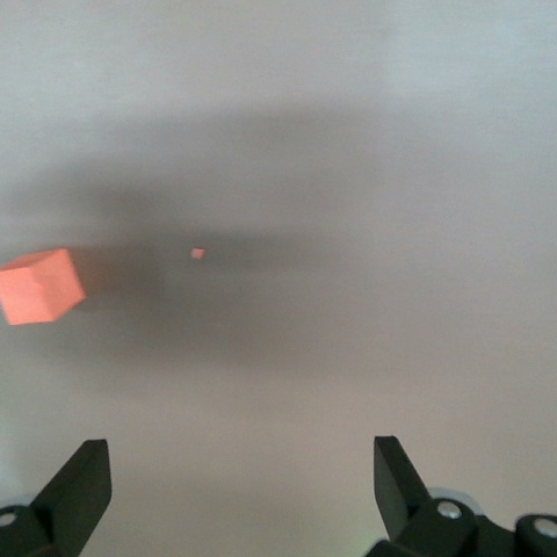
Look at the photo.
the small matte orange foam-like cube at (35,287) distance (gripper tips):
0.369 m
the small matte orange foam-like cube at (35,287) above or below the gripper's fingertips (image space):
above
